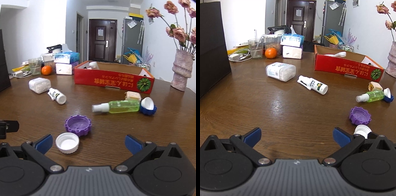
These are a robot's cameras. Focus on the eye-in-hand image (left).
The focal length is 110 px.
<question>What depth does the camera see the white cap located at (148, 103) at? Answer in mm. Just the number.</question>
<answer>297</answer>
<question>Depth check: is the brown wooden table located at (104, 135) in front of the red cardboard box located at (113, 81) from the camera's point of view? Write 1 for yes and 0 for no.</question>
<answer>1</answer>
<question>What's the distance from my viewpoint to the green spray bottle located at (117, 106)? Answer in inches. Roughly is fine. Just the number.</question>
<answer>11</answer>
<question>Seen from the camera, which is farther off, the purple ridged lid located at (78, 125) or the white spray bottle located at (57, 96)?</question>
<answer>white spray bottle</answer>
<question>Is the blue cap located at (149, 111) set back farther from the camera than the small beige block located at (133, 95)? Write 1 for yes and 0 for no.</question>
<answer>0</answer>
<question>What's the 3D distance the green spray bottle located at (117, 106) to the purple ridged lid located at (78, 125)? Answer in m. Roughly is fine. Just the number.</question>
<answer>0.11</answer>
